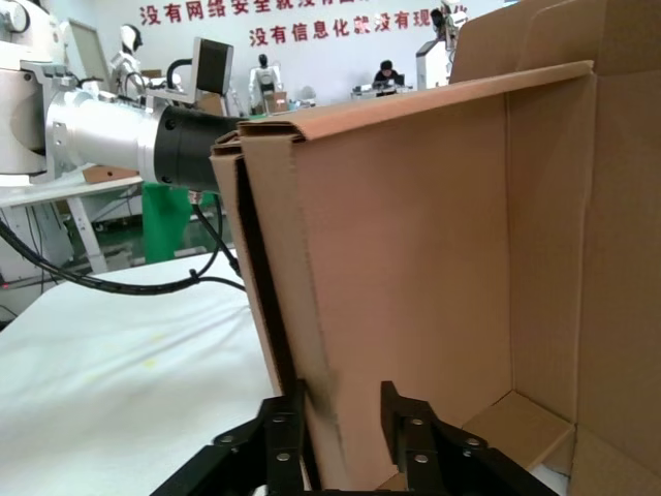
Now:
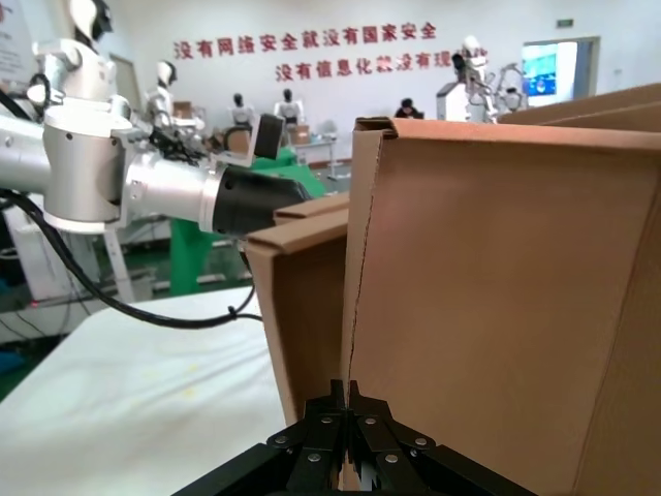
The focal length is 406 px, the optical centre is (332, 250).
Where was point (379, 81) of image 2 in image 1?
[357, 43]
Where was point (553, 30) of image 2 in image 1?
out of view
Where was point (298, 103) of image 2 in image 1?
[275, 69]
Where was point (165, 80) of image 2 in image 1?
[130, 45]
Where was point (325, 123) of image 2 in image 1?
[304, 89]
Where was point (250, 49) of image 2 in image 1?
[221, 12]
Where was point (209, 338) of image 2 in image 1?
[173, 306]
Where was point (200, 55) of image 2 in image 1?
[169, 19]
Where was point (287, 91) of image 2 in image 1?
[262, 56]
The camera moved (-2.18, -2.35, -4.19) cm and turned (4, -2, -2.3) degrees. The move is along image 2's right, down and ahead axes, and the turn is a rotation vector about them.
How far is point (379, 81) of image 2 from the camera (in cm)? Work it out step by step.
Match in image 1: (357, 43)
Lens distortion: small
Without the rotation = (357, 43) rotated by (-4, 2, 2.3) degrees = (378, 78)
Parallax in y = 78 - 81 = -3 px, too small to triangulate
Depth by eye: about 543.2 cm
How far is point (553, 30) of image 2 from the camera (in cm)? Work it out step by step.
Match in image 1: out of view, so can't triangulate
Depth by eye: about 509.7 cm
